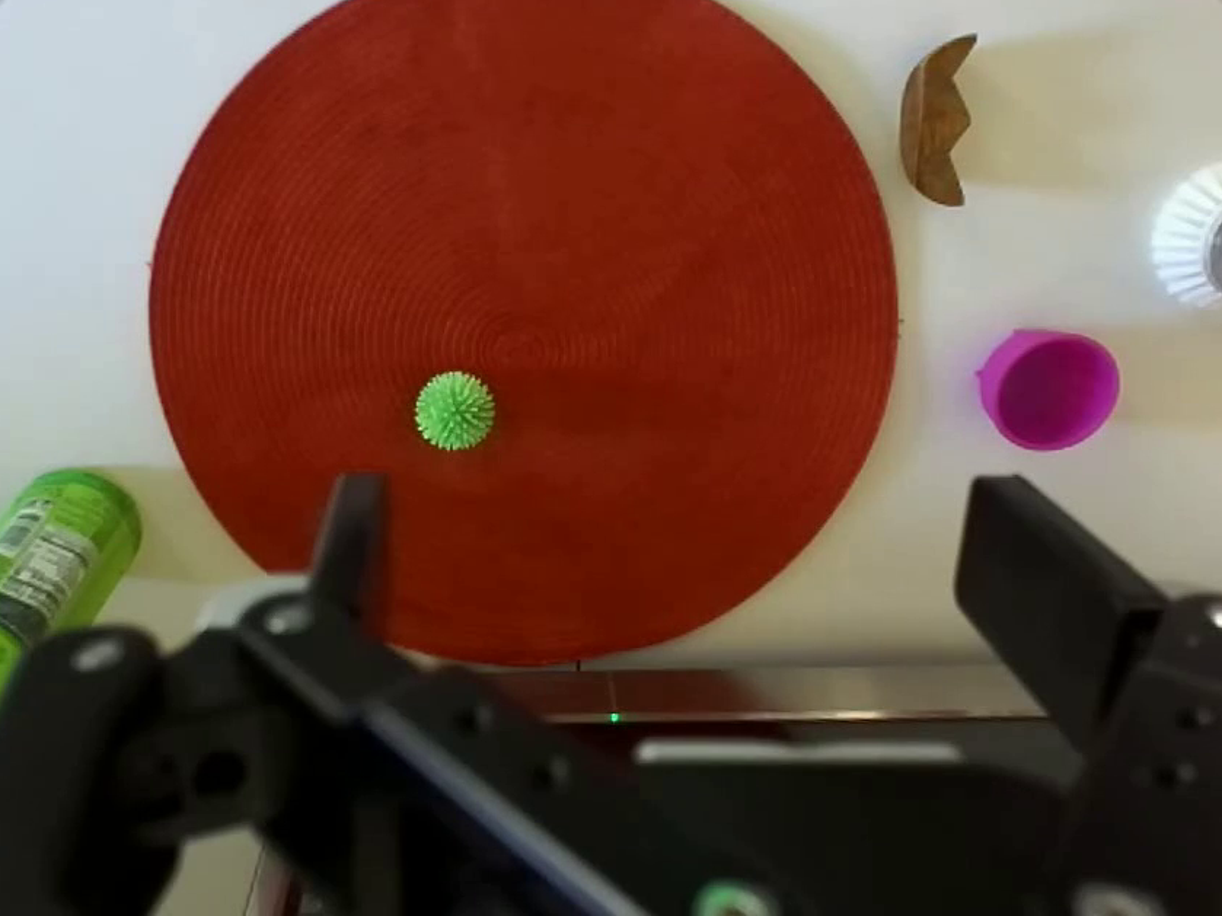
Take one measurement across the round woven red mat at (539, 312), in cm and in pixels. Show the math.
Physical size ≈ 37.2 cm
Endpoints: (207, 124), (848, 487)
Apparent size = √((848 - 207)² + (487 - 124)²) = 737 px
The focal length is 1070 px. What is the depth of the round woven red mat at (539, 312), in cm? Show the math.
Distance from the camera = focal length × physical size / apparent size = 1070 × 37.2 / 737 = 54.0 cm
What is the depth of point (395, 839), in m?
0.10
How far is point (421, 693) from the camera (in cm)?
9.5
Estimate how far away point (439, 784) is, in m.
0.09
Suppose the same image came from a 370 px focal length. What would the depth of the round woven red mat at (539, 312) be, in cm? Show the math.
Distance from the camera = focal length × physical size / apparent size = 370 × 37.2 / 737 = 18.7 cm
